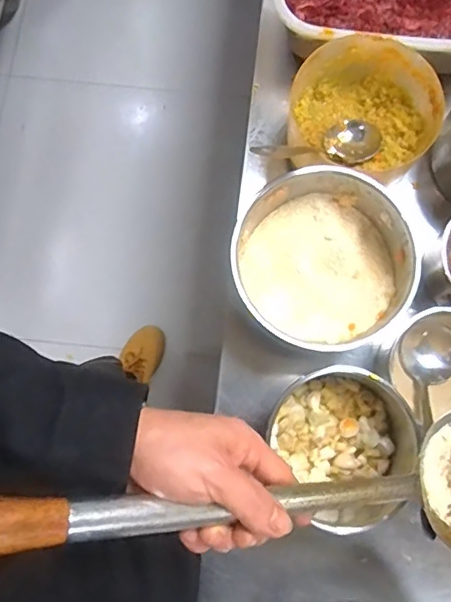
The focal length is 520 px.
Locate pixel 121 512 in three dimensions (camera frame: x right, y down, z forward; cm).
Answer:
(-5.8, 11.8, 30.7)

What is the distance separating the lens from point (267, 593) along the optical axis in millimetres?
619

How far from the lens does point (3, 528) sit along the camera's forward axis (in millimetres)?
273

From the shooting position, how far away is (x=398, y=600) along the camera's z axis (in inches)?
24.12

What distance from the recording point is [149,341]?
1.332 meters

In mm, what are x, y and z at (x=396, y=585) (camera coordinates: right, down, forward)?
(195, 320, 615)

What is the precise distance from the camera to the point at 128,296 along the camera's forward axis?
1687 millimetres

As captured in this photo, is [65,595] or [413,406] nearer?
[65,595]

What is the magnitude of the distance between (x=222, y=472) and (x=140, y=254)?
1.405 m

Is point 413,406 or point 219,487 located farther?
point 413,406

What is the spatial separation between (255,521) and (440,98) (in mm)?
496

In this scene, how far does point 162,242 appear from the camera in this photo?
5.482ft

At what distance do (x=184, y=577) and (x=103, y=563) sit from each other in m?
0.167

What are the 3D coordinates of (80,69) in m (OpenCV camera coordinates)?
(-0.443, -0.704, 1.539)

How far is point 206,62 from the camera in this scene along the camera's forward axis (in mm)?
1523

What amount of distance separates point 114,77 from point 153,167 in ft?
0.959

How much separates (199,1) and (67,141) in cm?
58.8

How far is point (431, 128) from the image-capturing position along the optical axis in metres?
0.598

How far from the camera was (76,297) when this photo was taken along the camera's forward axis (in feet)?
5.533

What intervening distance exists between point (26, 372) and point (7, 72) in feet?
4.877

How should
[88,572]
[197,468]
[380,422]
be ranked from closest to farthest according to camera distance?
[197,468]
[88,572]
[380,422]

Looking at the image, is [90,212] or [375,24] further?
[90,212]

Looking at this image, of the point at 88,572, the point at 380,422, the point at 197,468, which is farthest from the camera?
the point at 380,422
